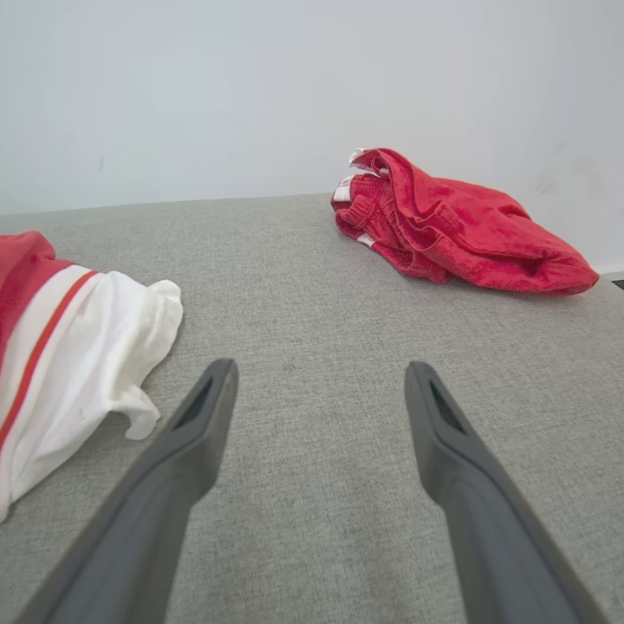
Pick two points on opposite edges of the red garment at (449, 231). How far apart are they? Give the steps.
True span ≈ 20.8 cm
Edges: (337, 189), (591, 285)
Span in pixels = √((591 - 337)² + (285 - 189)²) = 272 px
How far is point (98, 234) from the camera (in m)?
0.34
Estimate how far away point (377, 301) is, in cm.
27.6
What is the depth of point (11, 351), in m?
0.17
